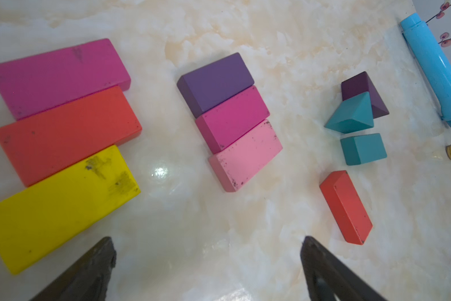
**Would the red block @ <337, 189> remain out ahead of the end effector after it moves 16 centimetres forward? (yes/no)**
no

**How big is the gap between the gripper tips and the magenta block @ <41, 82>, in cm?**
11.8 centimetres

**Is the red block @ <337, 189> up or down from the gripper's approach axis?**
down

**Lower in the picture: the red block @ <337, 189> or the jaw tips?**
the jaw tips

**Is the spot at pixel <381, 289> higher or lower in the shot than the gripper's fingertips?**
lower

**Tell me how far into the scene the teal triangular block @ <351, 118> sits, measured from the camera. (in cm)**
19.2 centimetres

